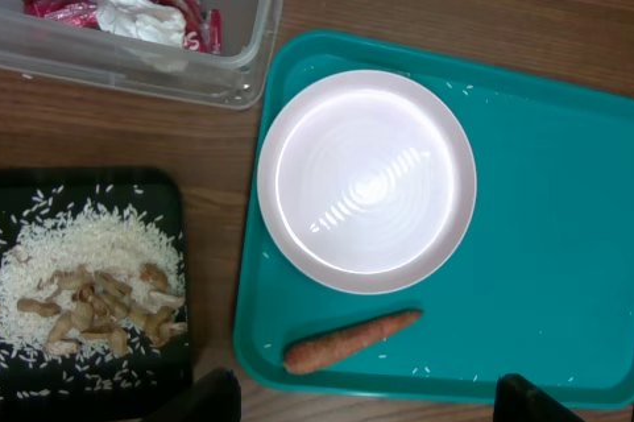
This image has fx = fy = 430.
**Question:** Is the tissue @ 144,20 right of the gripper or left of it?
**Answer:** left

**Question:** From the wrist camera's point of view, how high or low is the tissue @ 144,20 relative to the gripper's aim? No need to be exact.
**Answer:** up by 3 inches

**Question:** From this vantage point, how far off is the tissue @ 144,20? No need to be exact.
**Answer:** 12 inches

